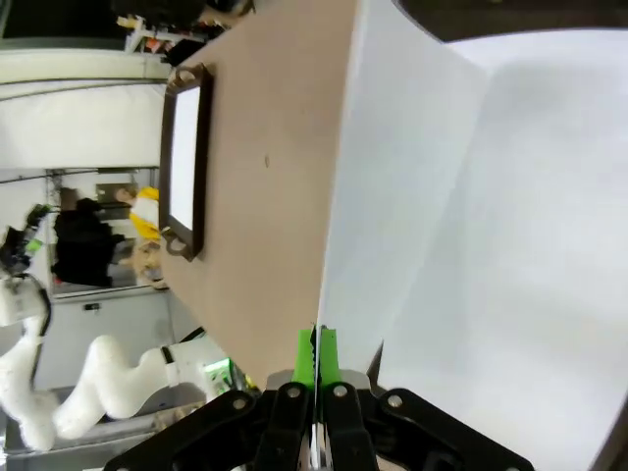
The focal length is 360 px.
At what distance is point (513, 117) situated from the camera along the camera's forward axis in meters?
0.208

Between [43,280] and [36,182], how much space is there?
1212 millimetres

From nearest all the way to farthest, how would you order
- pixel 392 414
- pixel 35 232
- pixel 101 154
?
pixel 392 414 → pixel 35 232 → pixel 101 154

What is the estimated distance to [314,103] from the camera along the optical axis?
0.380m

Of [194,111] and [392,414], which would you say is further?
[194,111]

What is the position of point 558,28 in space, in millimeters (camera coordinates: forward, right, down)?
(165, 163, -147)

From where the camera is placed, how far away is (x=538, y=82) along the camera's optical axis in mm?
188

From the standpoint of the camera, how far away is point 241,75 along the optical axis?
0.515 metres

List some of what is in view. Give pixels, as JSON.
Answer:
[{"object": "pinched sheet", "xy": [413, 177]}]

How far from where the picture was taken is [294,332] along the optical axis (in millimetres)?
449

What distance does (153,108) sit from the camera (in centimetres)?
348.2

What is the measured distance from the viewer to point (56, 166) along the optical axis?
307.4 centimetres

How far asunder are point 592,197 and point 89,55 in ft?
14.381

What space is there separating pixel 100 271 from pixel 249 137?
406.1 centimetres

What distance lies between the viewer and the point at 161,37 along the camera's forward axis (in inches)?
94.09

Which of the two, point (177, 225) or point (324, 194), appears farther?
point (177, 225)

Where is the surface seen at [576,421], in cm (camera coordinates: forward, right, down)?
(17.7, 18.0, 12.2)

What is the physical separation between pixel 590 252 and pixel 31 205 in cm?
463.1
